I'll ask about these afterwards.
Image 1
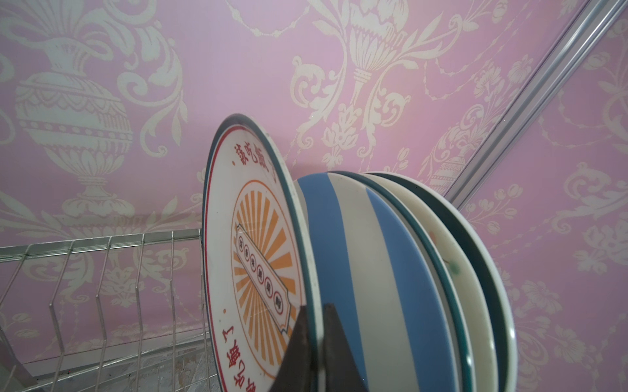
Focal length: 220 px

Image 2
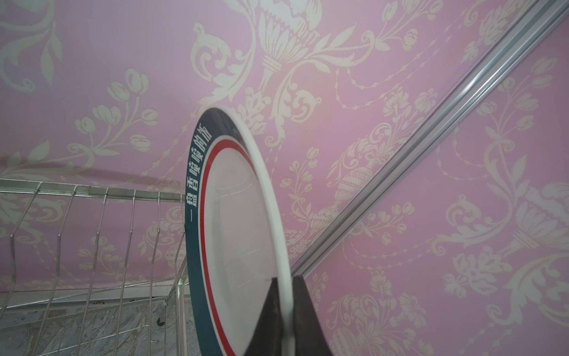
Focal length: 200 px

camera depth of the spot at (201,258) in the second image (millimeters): 197
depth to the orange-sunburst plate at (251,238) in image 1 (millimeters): 154
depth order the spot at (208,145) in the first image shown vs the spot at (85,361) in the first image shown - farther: spot at (85,361) in the first image shown
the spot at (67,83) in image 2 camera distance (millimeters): 209
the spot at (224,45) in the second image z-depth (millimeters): 226
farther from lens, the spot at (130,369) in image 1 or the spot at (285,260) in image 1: spot at (130,369) in image 1
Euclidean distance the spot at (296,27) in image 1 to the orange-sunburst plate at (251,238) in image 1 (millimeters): 202
